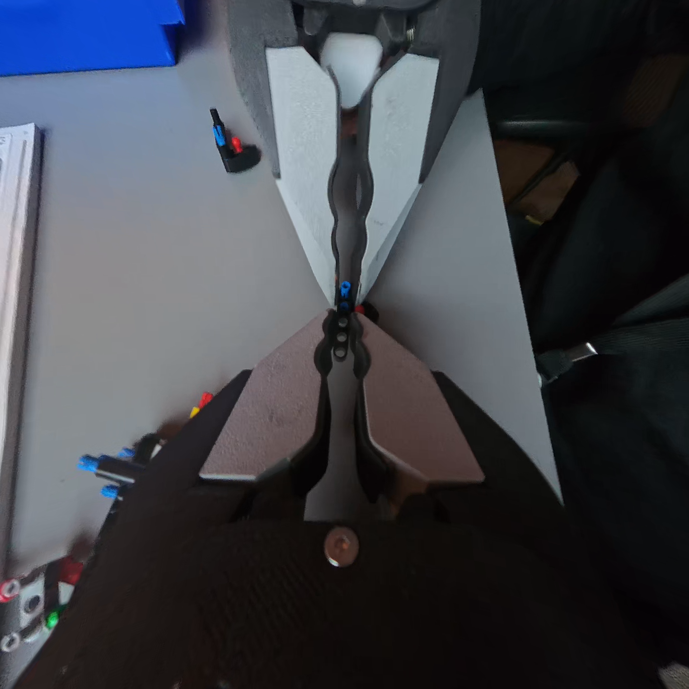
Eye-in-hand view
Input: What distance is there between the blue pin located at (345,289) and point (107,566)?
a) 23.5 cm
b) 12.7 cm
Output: b
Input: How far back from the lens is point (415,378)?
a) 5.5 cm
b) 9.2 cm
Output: b
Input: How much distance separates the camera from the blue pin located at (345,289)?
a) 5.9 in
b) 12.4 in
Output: a
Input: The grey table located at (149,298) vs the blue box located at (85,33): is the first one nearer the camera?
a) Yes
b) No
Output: a
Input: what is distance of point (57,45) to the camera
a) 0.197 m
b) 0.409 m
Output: a
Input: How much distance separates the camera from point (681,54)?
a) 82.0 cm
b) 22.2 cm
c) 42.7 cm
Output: b
